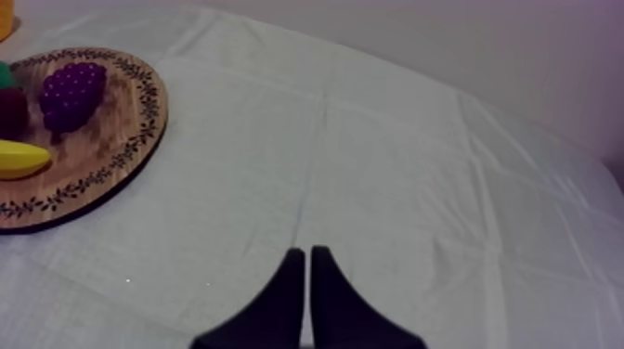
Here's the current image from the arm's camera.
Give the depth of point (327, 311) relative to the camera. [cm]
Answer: 7.1
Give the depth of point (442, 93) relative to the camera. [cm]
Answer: 58.0
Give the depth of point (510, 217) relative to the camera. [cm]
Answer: 40.6
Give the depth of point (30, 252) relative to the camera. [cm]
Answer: 23.2
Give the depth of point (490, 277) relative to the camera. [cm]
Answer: 32.9
